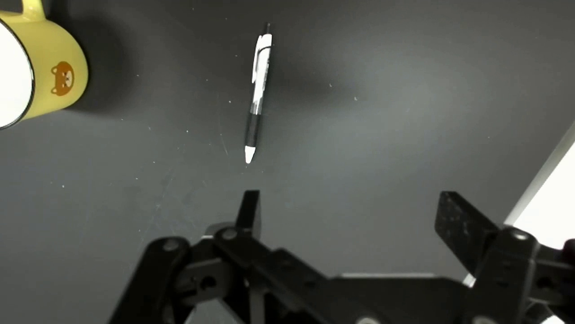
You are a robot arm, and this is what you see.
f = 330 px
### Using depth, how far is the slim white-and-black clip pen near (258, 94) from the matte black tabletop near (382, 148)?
It comes to 14.4 cm.

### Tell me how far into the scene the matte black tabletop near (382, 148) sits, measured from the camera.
The camera is 35.7 cm from the matte black tabletop near (382, 148).

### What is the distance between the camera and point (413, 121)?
Its depth is about 34.8 cm.

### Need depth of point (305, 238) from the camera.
It's 39.3 cm away.

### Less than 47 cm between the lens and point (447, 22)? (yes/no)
yes

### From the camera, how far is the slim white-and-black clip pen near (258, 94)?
It's 33.3 cm away.

